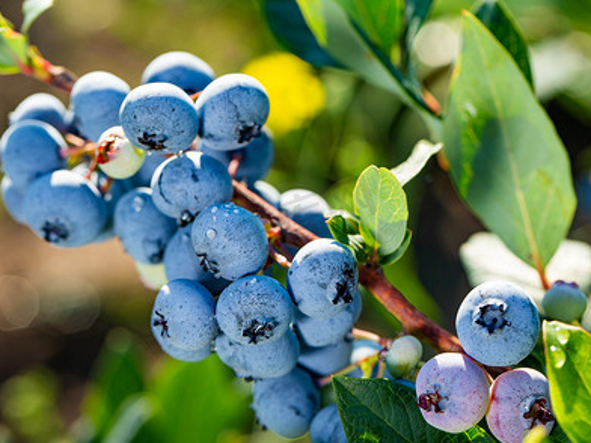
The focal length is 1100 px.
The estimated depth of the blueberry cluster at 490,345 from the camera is 19.4 cm.
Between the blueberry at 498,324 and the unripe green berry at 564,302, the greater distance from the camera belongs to the unripe green berry.
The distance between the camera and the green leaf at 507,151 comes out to 23.8 cm.
